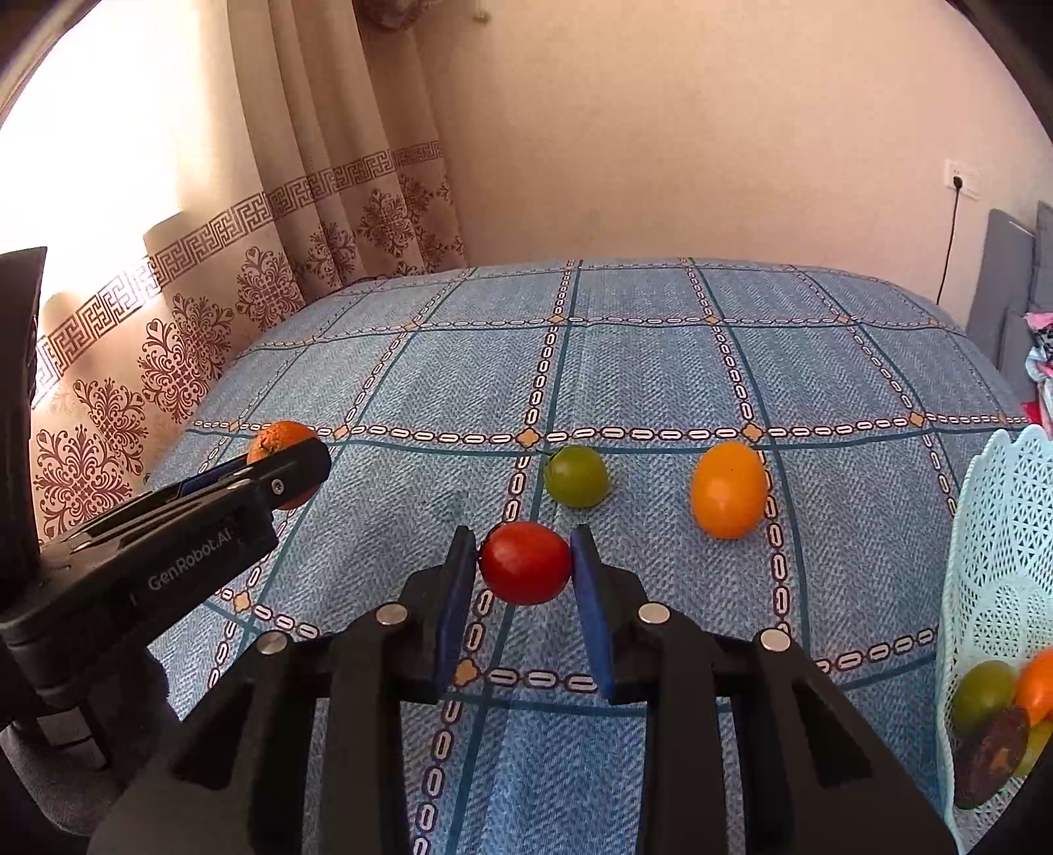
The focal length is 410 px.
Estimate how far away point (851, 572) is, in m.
0.128
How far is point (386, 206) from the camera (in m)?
0.647
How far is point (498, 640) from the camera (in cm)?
14.7
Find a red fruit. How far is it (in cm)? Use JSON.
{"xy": [524, 562], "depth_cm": 10.8}
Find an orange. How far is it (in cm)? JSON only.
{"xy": [729, 488], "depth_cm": 14.7}
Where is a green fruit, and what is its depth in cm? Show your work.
Location: (576, 473)
Endpoints: (544, 476), (607, 476)
Apparent span = 607 − 544 = 63 px
Actual span ≈ 2.8 cm
Distance = focal length × actual span ÷ apparent span = 410 × 2.8 ÷ 63 = 18.2 cm
